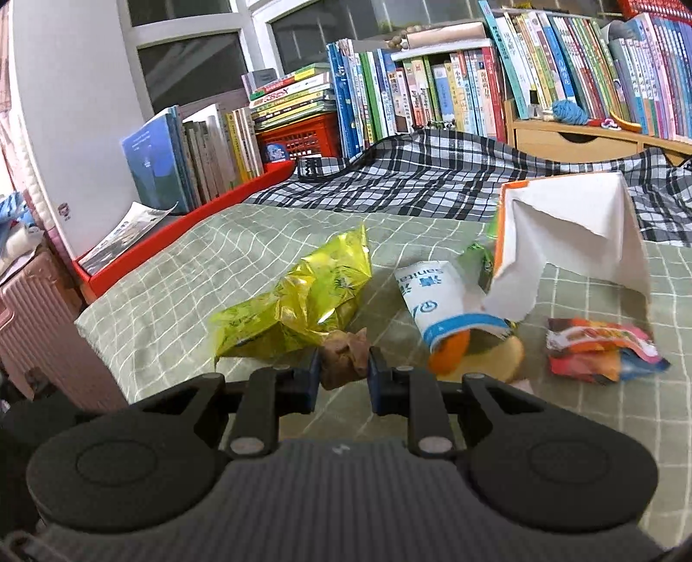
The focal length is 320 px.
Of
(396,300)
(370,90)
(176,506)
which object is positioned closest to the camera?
(176,506)

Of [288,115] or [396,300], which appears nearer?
[396,300]

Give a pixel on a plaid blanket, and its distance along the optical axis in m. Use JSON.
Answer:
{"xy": [433, 182], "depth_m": 0.484}

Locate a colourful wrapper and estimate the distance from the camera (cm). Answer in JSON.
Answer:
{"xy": [601, 350], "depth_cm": 14.4}

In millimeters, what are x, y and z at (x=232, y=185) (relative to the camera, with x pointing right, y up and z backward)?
(-260, 213, -713)

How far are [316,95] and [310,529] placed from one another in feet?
2.383

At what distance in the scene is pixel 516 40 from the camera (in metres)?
0.408

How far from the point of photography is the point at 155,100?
2.248 ft

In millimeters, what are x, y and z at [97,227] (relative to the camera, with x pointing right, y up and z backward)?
(-575, 113, -594)

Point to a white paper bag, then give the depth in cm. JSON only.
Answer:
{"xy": [571, 234], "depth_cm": 18.2}

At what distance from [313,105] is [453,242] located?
0.492 meters

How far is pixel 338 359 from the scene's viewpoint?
12.4 cm

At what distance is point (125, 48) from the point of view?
529 mm

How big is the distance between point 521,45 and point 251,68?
826 mm

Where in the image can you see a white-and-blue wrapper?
(446, 303)

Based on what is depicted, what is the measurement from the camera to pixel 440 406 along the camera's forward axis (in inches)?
2.82

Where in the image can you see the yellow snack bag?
(299,307)

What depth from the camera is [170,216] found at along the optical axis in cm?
56.8

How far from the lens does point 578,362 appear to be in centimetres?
15.1

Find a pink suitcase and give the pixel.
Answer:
(39, 311)

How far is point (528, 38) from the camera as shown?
394mm

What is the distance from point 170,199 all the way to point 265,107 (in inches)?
13.15

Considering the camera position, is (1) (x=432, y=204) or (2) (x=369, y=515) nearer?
(2) (x=369, y=515)
